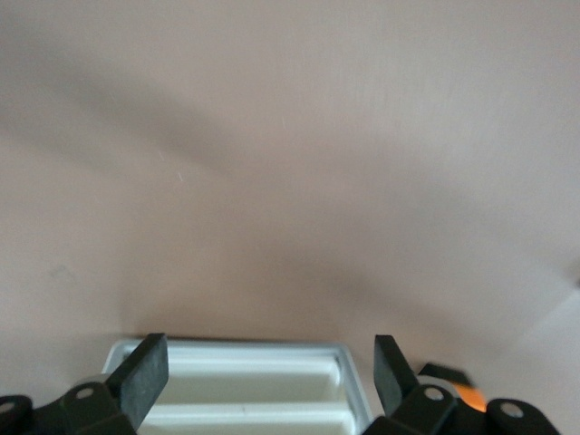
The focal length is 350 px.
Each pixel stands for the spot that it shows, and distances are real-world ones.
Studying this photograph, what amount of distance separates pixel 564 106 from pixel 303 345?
0.388 metres

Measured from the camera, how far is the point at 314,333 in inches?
17.73

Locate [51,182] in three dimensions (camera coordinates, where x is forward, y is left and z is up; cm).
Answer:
(32.2, 22.3, 3.6)

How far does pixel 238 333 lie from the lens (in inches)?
17.18

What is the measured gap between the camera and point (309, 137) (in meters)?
0.328

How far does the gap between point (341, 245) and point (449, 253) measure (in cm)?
13.2

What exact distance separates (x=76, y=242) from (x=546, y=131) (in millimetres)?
488

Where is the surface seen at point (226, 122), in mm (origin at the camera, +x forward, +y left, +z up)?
(314, 60, 88)

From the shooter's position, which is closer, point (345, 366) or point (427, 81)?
point (427, 81)

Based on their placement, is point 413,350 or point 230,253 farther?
point 413,350

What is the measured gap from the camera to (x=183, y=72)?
0.291 meters

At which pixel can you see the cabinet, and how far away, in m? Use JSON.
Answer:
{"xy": [236, 384], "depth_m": 0.443}

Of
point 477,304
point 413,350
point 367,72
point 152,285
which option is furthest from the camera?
point 413,350

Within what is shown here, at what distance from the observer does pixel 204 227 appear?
0.361 m

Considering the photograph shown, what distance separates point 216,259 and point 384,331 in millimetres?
243

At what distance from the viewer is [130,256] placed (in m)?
0.368

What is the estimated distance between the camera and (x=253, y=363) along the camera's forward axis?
0.429 meters

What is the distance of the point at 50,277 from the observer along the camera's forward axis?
37.0 centimetres
